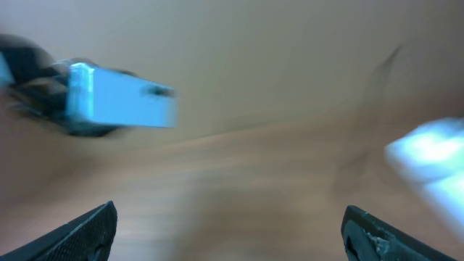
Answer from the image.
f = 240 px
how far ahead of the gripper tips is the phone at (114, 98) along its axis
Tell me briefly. About 22.8 cm along the axis.
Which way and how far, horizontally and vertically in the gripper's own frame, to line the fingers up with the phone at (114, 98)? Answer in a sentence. It's 15.4 cm to the left and 2.1 cm down in the gripper's frame.
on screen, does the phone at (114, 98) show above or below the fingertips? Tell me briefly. In the image, the phone at (114, 98) is above the fingertips.
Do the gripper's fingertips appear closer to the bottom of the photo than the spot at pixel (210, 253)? No.
